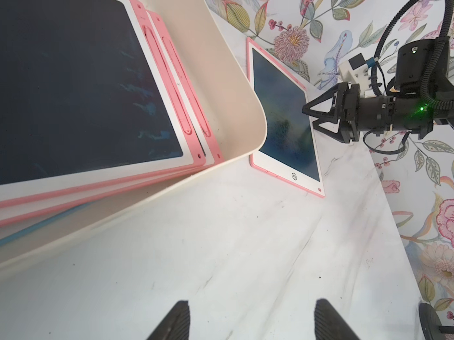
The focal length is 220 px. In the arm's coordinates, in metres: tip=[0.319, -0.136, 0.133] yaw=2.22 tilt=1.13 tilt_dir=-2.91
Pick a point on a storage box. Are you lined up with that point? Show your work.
Storage box: pixel (236, 87)
Spot straight below the gripper: (155, 315)
Error right in the image ≈ 0.022 m
Error up in the image ≈ 0.213 m
Image right, in the arm's axes = (cos(yaw), sin(yaw)) = (cos(2.22), sin(2.22)) = (-0.605, 0.797)
Image up, in the arm's axes = (-sin(yaw), cos(yaw)) = (-0.797, -0.605)
Move = error right × image right + error up × image up = 0.022 × (-0.605, 0.797) + 0.213 × (-0.797, -0.605) = (-0.183, -0.111) m
Target = tip + move = (0.319, -0.136) + (-0.183, -0.111) = (0.136, -0.247) m
Distance to move = √((-0.183)² + (-0.111)²) = 0.214 m
Lined up (within 0.02 m)? 0.214 ≥ 0.02, so no
